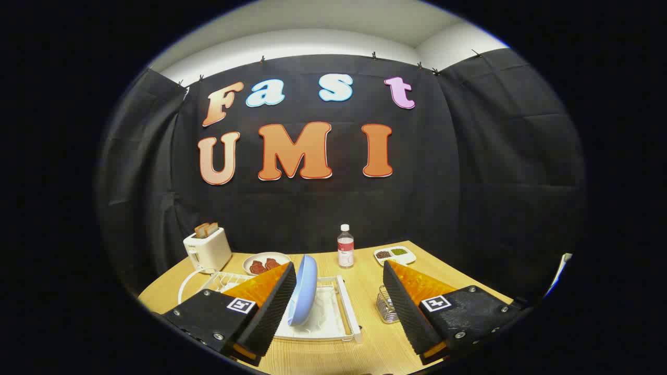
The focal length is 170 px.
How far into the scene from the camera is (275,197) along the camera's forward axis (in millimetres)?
751

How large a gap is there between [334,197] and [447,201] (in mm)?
637

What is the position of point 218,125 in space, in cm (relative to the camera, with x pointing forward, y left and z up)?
(66.1, 62.7, 41.7)

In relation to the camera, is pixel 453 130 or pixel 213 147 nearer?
pixel 213 147

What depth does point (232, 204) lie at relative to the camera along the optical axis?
73.2cm

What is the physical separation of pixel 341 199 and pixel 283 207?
0.898ft

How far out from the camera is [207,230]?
0.488 metres

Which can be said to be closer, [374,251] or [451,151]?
[374,251]

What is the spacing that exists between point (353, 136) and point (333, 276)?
681 millimetres

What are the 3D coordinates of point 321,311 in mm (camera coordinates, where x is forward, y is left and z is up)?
(334, 43, -343)

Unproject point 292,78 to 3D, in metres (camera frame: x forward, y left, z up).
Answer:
(0.672, 0.242, 0.702)

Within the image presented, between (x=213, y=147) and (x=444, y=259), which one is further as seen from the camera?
(x=444, y=259)

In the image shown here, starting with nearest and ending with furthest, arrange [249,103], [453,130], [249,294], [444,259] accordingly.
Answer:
[249,294], [249,103], [453,130], [444,259]

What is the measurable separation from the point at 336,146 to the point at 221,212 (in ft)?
2.279

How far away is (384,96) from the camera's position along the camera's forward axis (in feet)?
2.443

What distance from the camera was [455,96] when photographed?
0.672m

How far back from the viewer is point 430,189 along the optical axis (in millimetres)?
819

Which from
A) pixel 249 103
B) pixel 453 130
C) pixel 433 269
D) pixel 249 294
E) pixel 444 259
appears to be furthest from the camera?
pixel 444 259

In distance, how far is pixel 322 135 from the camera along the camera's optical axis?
2.410 feet

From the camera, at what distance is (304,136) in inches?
28.56

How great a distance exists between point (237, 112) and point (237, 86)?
0.721ft

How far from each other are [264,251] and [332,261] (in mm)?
376

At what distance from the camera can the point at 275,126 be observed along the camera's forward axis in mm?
702
